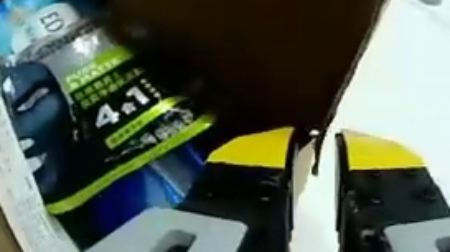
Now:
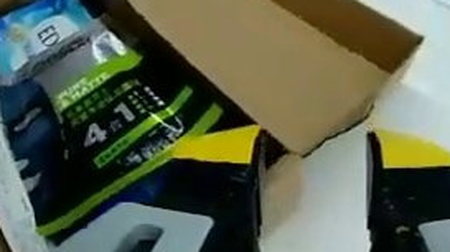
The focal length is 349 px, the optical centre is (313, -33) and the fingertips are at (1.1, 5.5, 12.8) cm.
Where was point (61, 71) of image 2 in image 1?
[69, 55]
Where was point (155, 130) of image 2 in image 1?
[169, 114]
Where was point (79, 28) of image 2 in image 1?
[85, 16]
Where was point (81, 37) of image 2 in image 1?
[88, 23]
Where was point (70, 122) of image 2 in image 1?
[80, 103]
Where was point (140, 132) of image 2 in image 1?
[154, 115]
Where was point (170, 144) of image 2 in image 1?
[186, 126]
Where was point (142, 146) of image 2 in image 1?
[157, 127]
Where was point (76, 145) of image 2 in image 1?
[87, 126]
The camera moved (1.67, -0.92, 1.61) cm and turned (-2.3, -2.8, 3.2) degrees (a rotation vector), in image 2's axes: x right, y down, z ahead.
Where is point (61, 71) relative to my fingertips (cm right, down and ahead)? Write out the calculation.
Match in image 1: (69, 55)
Lens distortion: too large to triangulate
Depth by eye ~ 18.2 cm
Right of the camera ~ -16.9 cm
Down from the camera ~ 7.0 cm
Offset = (right, down, depth) - fingertips = (-16.9, 7.0, 18.2) - (1.1, 5.5, 12.8) = (-18.0, 1.5, 5.4) cm
Between the fingers? no
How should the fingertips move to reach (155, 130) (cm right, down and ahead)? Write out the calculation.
Match in image 1: (169, 114)
Lens distortion: too large to triangulate
Depth by eye ~ 14.8 cm
Right of the camera ~ -7.9 cm
Down from the camera ~ 8.2 cm
Offset = (right, down, depth) - fingertips = (-7.9, 8.2, 14.8) - (1.1, 5.5, 12.8) = (-9.0, 2.7, 2.0) cm
Between the fingers? no
